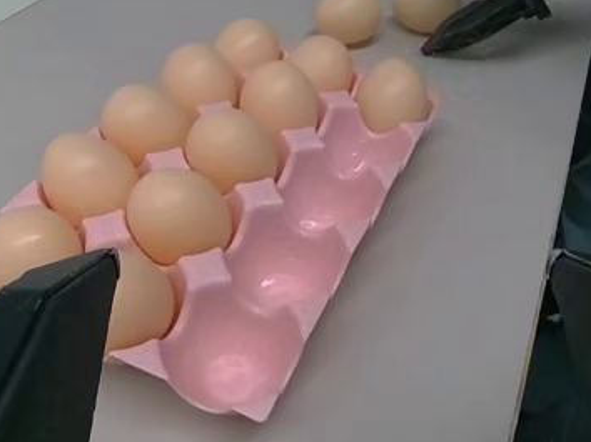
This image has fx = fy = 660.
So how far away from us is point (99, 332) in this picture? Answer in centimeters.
9
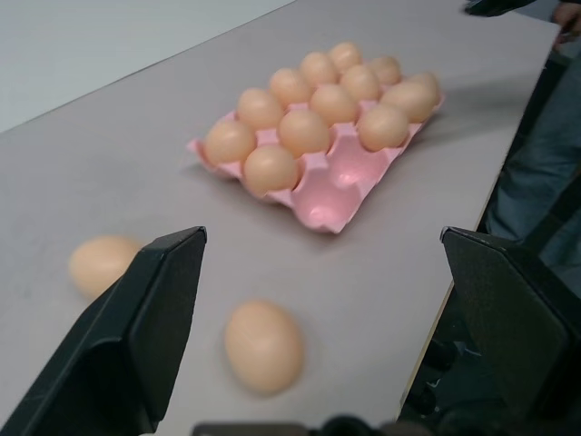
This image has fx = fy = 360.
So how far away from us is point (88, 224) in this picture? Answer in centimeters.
24
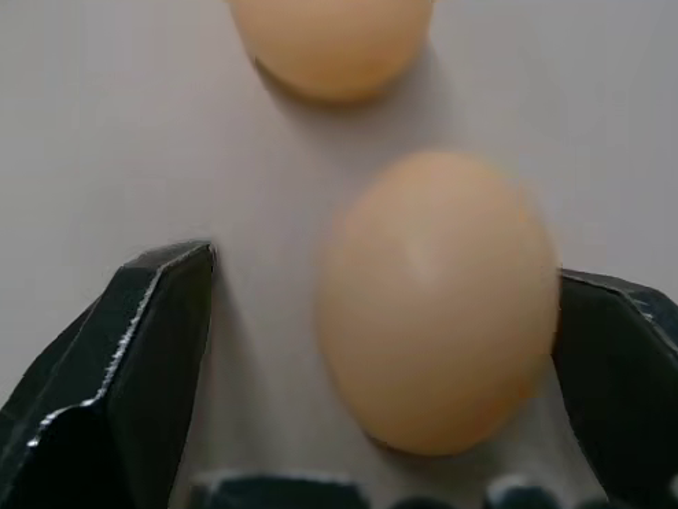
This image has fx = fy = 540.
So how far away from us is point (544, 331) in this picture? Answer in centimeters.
8
